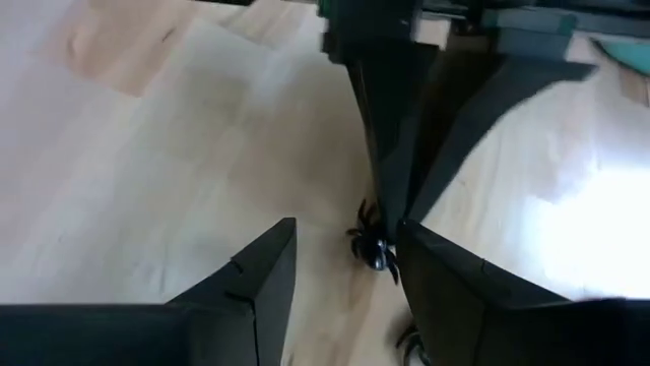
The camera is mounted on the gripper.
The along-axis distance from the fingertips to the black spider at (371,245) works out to 1.2 centimeters.
